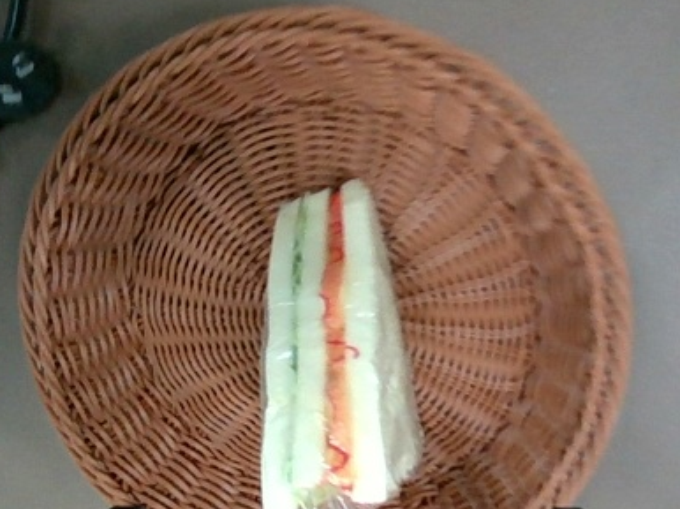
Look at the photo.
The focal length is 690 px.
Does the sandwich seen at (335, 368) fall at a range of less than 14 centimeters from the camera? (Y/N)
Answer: N
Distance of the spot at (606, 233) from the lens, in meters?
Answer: I'd estimate 0.280 meters.
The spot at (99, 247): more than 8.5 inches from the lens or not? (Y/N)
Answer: Y
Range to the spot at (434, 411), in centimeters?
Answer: Maybe 35.5 centimeters.
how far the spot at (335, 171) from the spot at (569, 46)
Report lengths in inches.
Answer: ~5.0 inches
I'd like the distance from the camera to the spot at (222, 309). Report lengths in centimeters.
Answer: It's 37.1 centimeters away.
